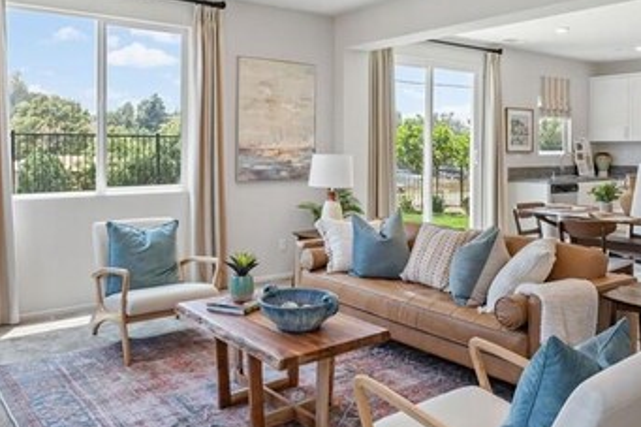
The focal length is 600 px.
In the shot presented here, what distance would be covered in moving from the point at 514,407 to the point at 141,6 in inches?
187

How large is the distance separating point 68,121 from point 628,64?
26.6 feet

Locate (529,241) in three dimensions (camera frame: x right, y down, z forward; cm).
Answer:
(139, 18, 393)

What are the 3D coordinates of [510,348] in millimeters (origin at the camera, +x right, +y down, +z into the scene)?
(1012, 711, 3196)

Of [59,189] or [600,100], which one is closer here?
[59,189]

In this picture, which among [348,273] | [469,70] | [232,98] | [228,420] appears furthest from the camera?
[469,70]

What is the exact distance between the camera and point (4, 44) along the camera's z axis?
15.1ft

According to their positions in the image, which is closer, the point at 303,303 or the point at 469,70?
the point at 303,303

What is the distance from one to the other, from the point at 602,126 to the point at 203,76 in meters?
6.61

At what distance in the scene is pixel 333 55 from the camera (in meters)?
6.40

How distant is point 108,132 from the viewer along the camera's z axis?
5334 millimetres

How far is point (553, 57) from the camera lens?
8.64 m

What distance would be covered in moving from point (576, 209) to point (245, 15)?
149 inches

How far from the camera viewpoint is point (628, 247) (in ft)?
16.6

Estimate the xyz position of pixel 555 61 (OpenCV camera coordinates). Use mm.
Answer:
(3551, -2299, 8706)

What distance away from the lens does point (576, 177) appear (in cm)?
855

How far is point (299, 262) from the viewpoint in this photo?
484cm

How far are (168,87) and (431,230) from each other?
2.86m

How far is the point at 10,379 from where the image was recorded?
374 centimetres

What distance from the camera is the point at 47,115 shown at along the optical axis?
5.04m

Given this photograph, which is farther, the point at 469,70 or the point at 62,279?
the point at 469,70

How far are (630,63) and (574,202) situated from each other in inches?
103

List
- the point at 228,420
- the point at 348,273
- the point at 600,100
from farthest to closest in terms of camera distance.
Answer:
the point at 600,100, the point at 348,273, the point at 228,420
